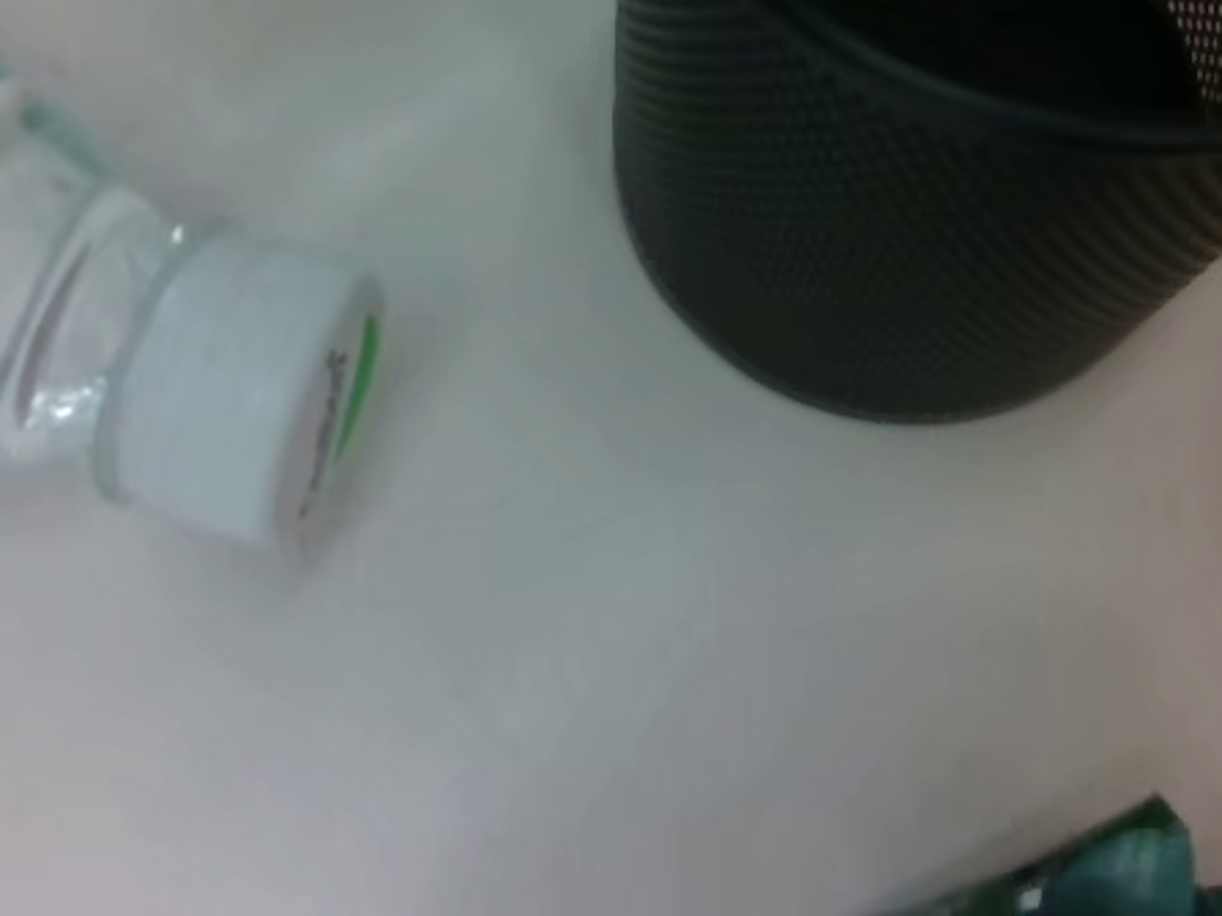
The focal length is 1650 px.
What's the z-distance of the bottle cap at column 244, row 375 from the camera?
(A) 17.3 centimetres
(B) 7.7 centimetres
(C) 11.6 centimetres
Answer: (A)
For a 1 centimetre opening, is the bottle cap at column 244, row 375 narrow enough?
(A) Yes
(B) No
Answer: (B)
